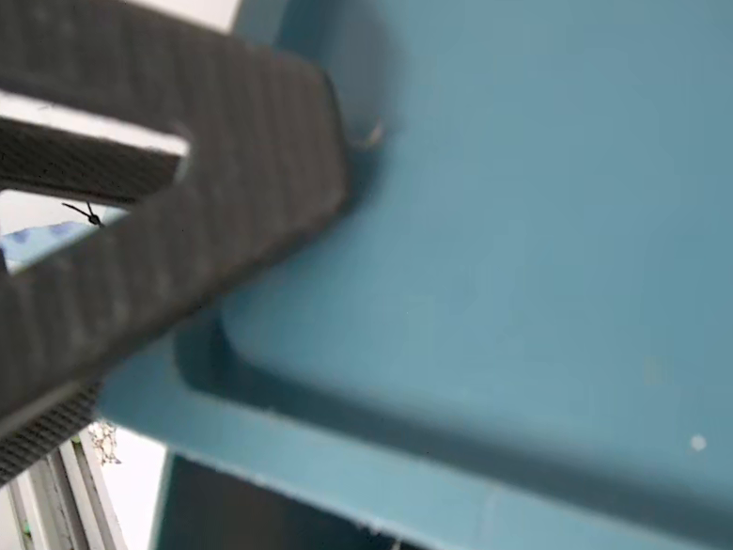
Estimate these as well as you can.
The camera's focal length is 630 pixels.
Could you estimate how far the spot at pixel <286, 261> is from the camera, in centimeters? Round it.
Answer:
7 cm
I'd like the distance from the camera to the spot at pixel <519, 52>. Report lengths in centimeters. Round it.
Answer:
6 cm
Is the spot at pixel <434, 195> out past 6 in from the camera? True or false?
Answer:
false
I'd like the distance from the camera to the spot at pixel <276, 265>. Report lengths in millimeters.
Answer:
72 mm
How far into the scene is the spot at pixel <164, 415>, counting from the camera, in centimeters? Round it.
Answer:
7 cm
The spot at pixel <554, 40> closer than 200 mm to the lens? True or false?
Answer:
true
